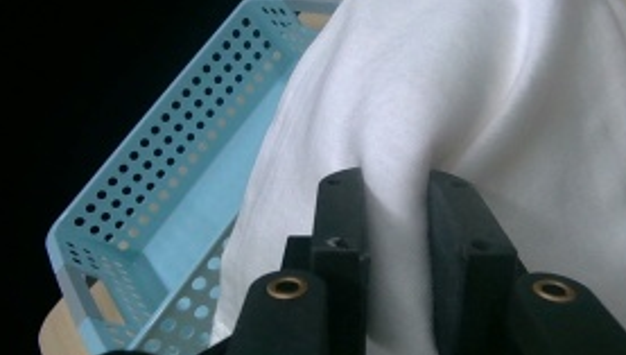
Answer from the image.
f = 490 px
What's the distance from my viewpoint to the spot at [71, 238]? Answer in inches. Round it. 18 in
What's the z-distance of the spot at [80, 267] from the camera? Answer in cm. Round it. 41 cm
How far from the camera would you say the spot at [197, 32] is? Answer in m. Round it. 1.07 m
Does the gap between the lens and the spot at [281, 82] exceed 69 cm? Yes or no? no
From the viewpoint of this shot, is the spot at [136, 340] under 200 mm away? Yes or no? no
